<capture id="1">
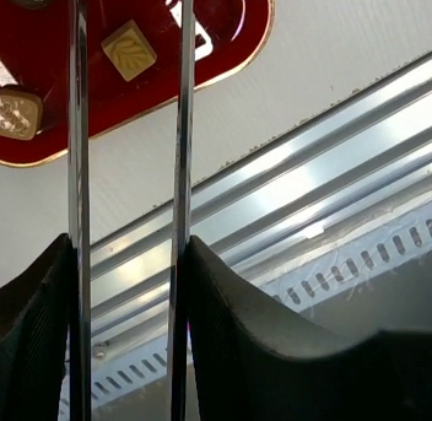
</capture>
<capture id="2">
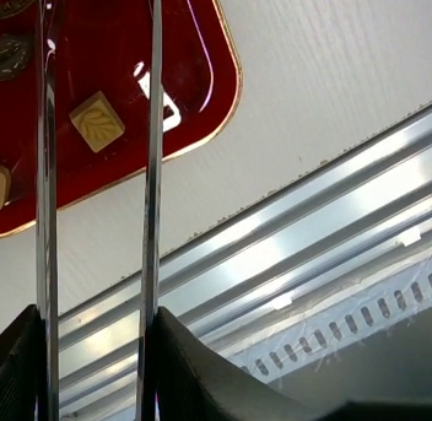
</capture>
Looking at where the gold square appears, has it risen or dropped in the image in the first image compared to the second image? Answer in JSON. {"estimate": "risen"}
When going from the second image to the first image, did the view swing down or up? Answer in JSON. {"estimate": "down"}
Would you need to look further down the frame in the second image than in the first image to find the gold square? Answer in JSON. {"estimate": "yes"}
